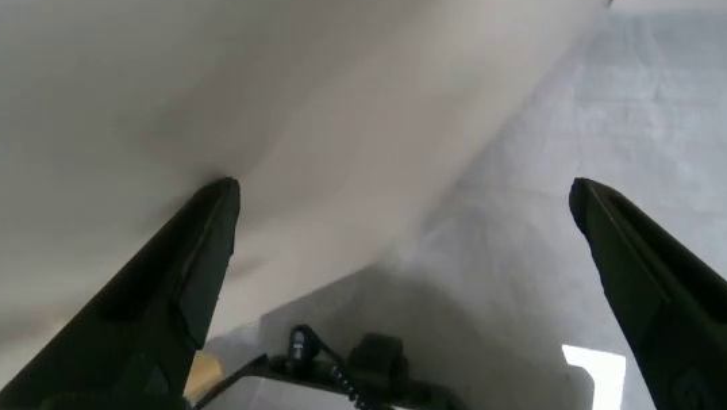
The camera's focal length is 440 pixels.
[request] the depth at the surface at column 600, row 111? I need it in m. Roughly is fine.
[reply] About 0.60 metres
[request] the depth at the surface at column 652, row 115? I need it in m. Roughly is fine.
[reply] About 0.58 metres
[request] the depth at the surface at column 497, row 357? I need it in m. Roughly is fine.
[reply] About 0.64 metres
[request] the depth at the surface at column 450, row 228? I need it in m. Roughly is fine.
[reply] About 0.66 metres
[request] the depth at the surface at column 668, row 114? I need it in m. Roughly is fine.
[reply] About 0.58 metres
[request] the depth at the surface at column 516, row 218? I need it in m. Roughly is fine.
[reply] About 0.63 metres
